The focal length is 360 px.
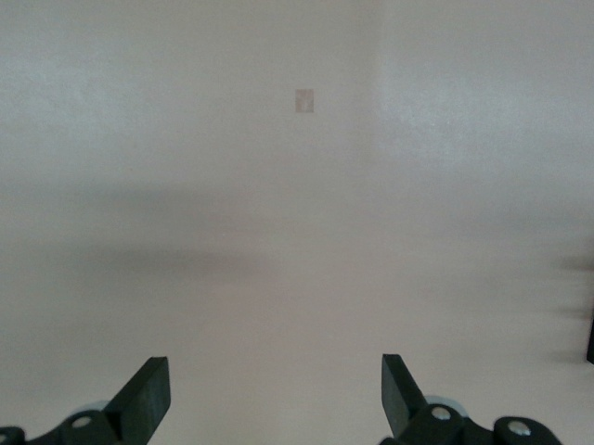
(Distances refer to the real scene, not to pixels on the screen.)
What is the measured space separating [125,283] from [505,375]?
59.7 centimetres

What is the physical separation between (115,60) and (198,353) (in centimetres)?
42.4

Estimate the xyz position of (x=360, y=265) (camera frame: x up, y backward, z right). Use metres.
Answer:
(-0.056, -0.520, 0.088)

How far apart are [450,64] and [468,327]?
37.8 cm

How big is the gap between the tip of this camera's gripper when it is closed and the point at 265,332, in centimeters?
38.9

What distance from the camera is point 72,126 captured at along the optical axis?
47.5 cm

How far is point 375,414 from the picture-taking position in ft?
1.87

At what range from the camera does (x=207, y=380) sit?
0.55 m

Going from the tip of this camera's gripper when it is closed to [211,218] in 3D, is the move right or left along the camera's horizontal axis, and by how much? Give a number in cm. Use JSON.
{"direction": "left", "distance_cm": 11.4}

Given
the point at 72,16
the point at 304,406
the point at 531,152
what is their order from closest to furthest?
the point at 72,16 < the point at 531,152 < the point at 304,406

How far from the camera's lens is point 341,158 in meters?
0.49

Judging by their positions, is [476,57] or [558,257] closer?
[476,57]

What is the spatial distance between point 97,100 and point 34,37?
10.3 cm

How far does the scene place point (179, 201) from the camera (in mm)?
497

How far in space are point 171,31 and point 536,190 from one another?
1.761ft

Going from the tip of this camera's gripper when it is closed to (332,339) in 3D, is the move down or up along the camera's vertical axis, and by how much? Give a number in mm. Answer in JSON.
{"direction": "down", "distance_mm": 109}

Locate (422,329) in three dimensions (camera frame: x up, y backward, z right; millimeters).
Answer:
(-156, -542, 186)

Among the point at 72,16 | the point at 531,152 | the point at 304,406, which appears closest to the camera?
the point at 72,16

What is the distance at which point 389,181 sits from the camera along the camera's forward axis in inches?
19.53

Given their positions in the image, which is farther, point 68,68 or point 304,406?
point 304,406

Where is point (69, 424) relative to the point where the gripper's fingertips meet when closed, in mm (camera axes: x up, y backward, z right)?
(6, 63, -55)

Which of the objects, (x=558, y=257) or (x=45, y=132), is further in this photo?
(x=558, y=257)

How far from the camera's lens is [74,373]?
1.798 ft

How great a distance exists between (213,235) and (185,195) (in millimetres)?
68

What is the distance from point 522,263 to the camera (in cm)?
52.3

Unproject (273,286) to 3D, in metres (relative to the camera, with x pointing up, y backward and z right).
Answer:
(-0.088, -0.524, -0.039)

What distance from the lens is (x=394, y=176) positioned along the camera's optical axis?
49.5 cm
